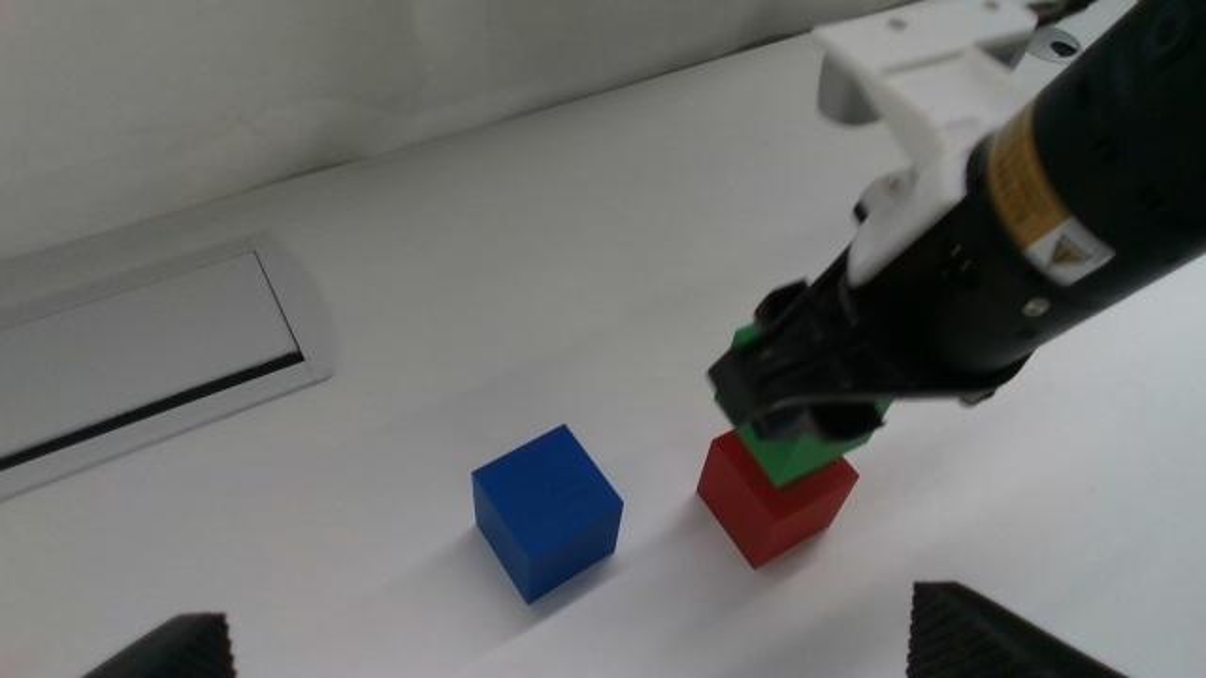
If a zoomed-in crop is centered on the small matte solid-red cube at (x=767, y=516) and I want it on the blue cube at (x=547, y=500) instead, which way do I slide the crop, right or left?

left

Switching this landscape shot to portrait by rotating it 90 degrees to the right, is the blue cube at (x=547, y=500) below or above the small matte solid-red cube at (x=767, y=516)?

above

